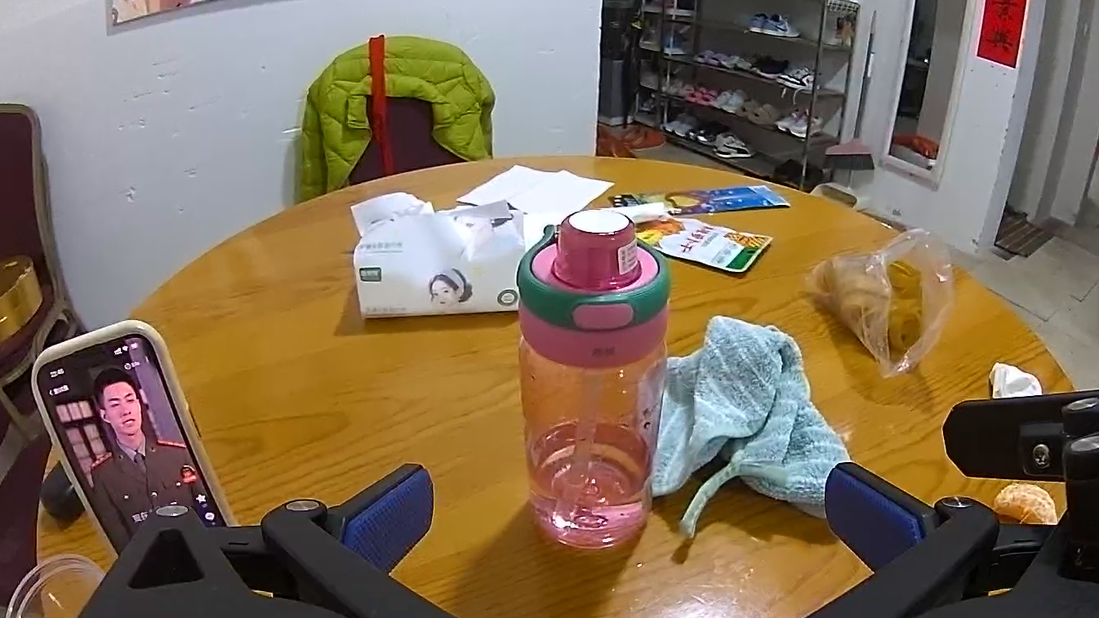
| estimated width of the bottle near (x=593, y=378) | 2.6 inches |
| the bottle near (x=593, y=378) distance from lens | 10.2 inches |
